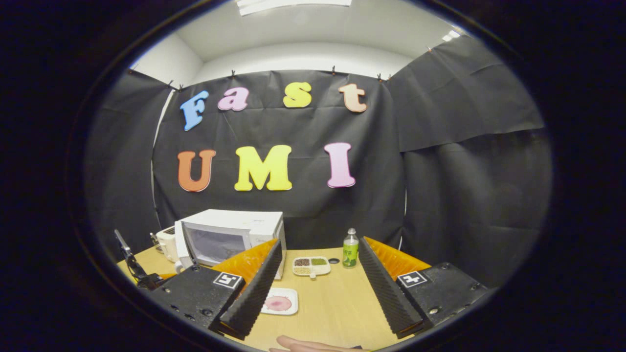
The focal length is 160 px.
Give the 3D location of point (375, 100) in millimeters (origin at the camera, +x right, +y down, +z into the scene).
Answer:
(451, -652, 948)

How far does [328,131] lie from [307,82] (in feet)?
1.637

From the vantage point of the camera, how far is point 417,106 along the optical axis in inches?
28.06

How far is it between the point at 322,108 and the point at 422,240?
115.5cm

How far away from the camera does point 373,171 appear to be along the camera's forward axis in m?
0.945

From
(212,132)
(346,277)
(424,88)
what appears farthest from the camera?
(212,132)

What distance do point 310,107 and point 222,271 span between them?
1.094 m

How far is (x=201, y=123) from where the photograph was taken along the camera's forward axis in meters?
0.828

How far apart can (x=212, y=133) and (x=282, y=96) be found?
1.832ft

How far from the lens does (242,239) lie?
0.538 m

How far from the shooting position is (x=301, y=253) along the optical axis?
29.15 inches

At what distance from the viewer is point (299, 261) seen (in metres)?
0.636

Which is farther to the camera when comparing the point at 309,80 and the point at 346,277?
the point at 309,80

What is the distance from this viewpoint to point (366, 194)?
947 mm

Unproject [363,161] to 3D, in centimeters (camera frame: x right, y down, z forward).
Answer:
(31.3, -12.7, 96.2)

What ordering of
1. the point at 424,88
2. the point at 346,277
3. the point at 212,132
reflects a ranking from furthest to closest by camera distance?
the point at 212,132, the point at 424,88, the point at 346,277

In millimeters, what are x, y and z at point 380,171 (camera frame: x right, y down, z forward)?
(422, -52, 938)

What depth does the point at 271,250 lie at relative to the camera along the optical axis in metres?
0.117

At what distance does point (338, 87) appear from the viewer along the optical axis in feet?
3.205

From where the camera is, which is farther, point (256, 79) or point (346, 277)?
point (256, 79)

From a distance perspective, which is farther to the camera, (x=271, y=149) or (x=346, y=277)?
(x=271, y=149)

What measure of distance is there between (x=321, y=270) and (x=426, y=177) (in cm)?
76.9

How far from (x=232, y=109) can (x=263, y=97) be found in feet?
0.768
